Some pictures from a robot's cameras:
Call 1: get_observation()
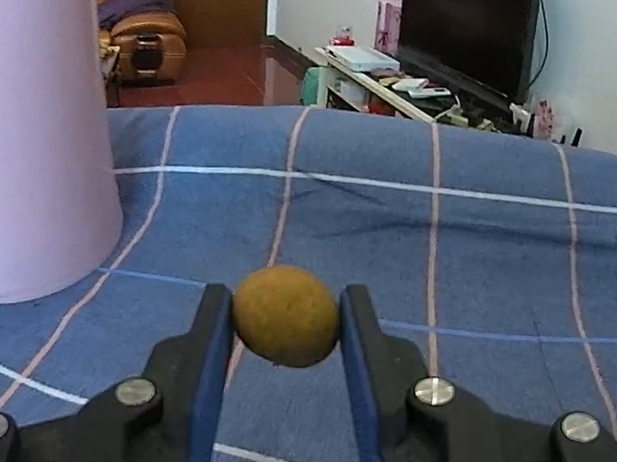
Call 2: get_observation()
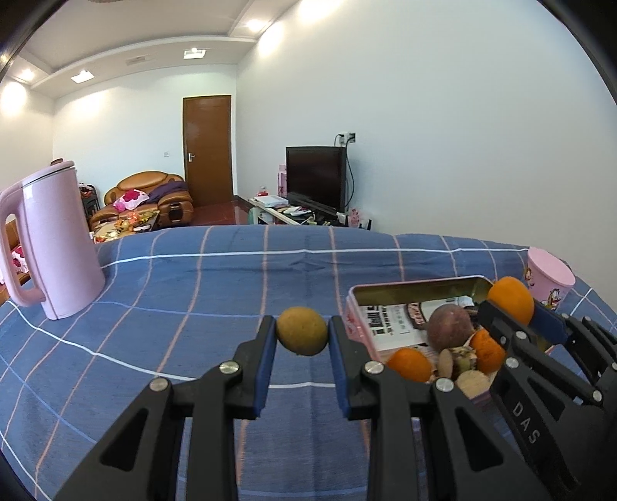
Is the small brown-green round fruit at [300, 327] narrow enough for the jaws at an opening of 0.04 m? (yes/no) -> yes
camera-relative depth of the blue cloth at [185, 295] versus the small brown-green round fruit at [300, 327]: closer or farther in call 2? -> farther
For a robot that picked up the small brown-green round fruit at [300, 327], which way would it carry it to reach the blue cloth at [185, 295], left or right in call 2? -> left
